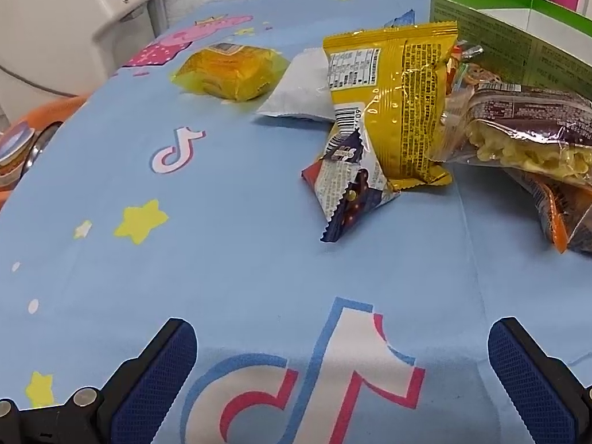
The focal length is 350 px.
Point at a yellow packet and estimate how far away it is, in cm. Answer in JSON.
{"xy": [387, 78], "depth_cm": 19.7}
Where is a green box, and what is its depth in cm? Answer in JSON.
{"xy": [534, 42], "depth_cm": 24.1}
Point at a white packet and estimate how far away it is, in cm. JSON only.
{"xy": [301, 94], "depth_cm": 24.9}
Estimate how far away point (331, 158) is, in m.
0.186
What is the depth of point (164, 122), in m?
0.286
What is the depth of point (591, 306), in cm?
15.4
